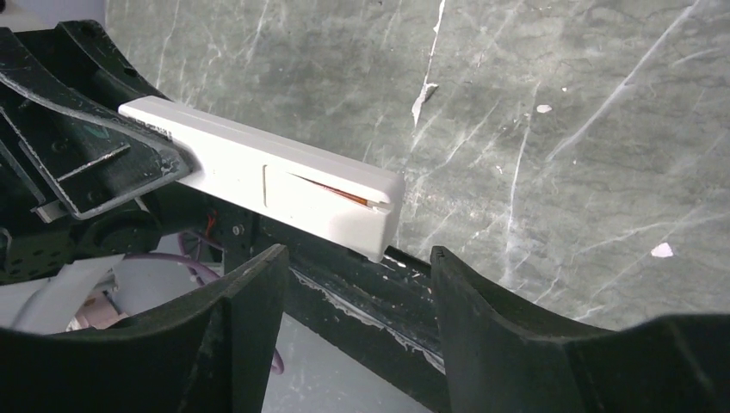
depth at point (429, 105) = 274 millimeters.
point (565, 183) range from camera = 233 millimeters.
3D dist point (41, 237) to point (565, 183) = 377 millimeters.
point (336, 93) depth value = 318 millimeters.
